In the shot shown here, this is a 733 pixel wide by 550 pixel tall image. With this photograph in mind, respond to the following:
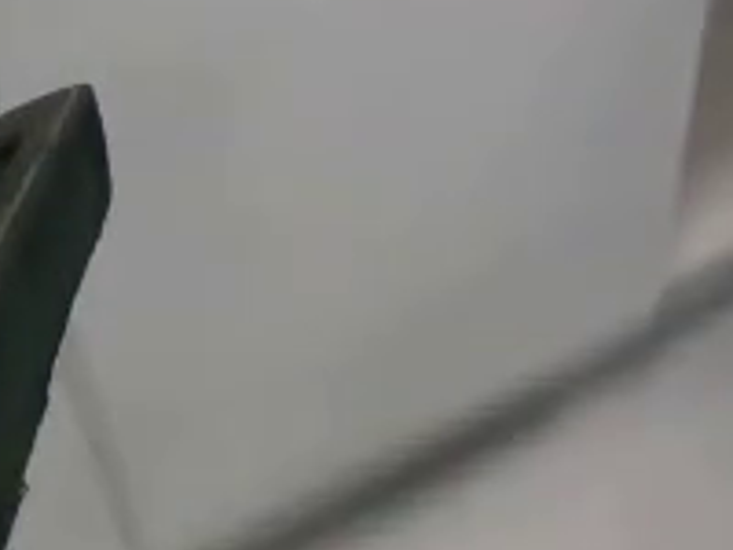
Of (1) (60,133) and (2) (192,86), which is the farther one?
(2) (192,86)

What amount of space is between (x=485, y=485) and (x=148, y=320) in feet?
1.300

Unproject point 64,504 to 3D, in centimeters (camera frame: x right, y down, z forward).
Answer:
(-15.5, 11.7, 64.3)

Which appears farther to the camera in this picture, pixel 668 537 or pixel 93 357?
pixel 668 537

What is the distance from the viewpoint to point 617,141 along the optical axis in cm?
70.7

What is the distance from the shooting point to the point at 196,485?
698mm

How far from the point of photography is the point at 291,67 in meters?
0.535

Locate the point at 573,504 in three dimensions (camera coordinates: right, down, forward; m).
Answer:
(0.156, 0.170, 0.898)

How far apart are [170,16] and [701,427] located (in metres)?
0.613

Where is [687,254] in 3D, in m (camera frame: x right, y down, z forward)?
(0.248, -0.016, 0.906)

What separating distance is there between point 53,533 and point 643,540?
1.419 ft

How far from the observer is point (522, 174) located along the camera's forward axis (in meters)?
0.676

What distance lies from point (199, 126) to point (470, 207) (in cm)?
19.4

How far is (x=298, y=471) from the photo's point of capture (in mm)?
743

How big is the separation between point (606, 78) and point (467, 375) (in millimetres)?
223

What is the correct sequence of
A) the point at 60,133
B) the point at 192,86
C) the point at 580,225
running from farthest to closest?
the point at 580,225
the point at 192,86
the point at 60,133

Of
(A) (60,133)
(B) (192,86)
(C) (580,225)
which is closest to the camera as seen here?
(A) (60,133)

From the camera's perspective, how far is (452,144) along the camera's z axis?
0.628 m

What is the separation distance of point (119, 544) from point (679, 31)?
0.430m

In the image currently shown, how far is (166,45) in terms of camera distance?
0.494 metres

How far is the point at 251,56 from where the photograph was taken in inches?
20.46

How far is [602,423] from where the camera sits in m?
0.944
